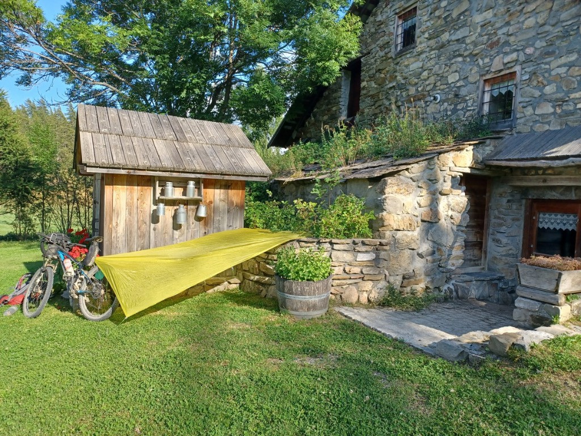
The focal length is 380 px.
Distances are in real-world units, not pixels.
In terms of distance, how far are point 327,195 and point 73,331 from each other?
4740 millimetres

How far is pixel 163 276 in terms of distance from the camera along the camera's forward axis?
4719mm

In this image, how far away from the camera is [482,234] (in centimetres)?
740

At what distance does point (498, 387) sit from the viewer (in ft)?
10.5

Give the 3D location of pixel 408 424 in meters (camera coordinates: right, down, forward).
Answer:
(0.85, 1.49, 2.76)

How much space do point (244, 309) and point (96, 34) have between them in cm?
845

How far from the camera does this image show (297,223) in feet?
22.0

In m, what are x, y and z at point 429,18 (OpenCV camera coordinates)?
(3.12, -4.47, 8.60)

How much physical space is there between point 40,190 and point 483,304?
12138 mm

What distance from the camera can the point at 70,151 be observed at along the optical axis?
16.1 m

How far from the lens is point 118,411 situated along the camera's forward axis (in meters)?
2.94

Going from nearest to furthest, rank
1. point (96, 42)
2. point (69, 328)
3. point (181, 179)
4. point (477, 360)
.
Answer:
point (477, 360) < point (69, 328) < point (181, 179) < point (96, 42)

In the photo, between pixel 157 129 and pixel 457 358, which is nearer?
pixel 457 358

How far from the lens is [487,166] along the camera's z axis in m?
6.65

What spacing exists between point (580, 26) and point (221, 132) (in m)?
6.02

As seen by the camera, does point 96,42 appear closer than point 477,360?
No

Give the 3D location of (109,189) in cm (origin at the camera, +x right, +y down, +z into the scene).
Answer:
(-252, -39, 534)

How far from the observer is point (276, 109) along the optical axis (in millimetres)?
10781

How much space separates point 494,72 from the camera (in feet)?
23.8

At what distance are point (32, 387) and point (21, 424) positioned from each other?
0.55 m

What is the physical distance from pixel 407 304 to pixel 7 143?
12438 millimetres

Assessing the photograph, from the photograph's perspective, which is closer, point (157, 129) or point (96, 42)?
point (157, 129)

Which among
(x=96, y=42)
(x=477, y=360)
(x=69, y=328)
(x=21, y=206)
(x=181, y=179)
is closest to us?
(x=477, y=360)
